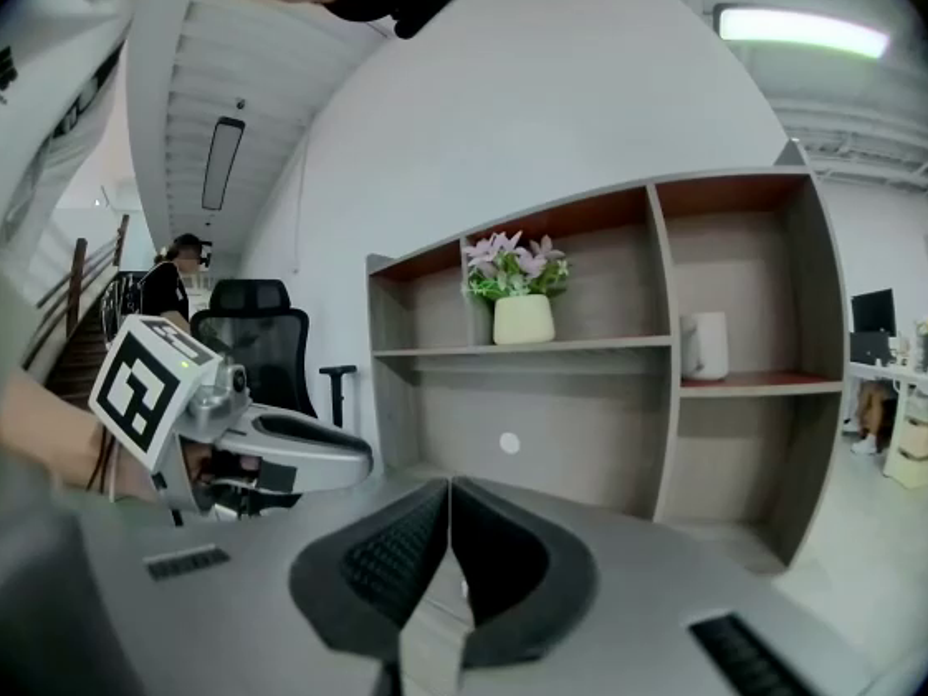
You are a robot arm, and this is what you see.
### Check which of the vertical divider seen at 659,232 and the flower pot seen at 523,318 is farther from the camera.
Farther: the flower pot

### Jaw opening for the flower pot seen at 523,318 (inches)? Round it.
Probably around 4 inches.

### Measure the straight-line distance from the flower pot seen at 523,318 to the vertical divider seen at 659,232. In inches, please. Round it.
Looks like 9 inches.

